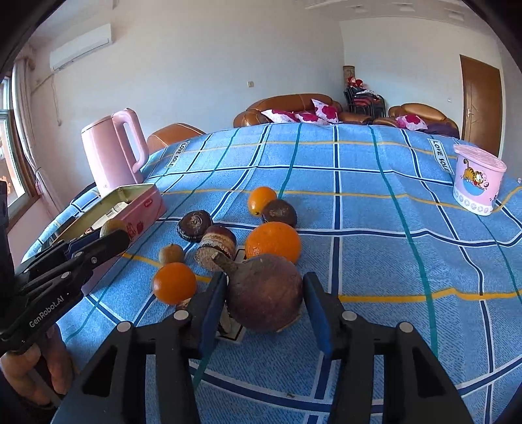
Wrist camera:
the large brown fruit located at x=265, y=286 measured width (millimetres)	41
